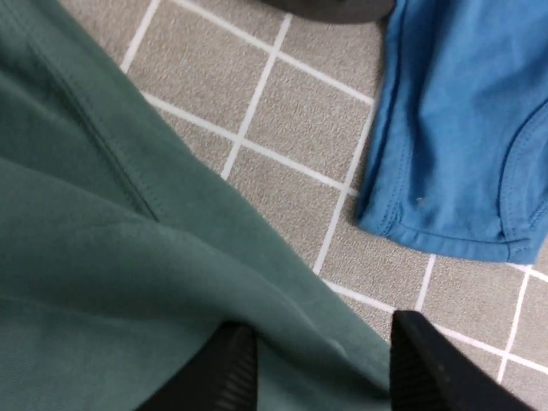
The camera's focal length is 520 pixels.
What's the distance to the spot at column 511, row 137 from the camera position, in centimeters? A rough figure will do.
23cm
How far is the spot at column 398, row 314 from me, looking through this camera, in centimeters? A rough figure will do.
11cm
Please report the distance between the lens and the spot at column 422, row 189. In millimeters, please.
220mm
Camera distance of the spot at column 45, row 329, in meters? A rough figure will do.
0.16m
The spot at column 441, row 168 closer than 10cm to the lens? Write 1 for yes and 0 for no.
0
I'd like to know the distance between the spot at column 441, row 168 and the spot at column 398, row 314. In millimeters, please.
125mm
